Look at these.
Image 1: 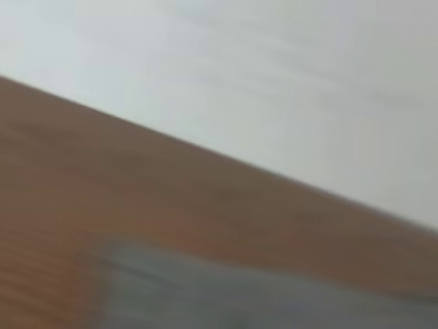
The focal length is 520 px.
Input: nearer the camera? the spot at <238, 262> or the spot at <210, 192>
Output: The spot at <238, 262>
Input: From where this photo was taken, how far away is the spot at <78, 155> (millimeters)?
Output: Approximately 491 mm
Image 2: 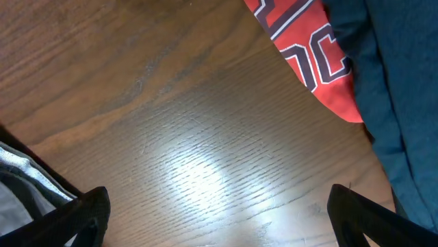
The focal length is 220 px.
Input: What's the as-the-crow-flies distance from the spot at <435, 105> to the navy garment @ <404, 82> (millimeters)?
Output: Approximately 37 mm
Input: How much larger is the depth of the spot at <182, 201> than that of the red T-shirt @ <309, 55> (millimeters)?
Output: Approximately 57 mm
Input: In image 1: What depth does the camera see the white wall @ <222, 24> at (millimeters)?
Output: Approximately 570 mm
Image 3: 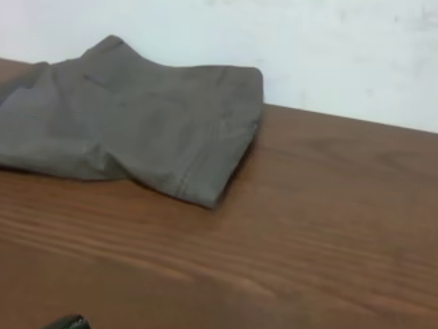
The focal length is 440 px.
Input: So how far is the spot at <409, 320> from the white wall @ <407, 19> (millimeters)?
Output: Approximately 363 mm
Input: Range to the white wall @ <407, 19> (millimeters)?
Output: Approximately 497 mm
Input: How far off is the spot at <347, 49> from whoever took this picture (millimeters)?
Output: Approximately 534 mm
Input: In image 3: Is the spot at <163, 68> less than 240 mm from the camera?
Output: No
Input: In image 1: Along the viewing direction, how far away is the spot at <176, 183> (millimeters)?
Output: Approximately 538 mm
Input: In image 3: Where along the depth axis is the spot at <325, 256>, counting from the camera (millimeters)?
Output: Approximately 351 mm
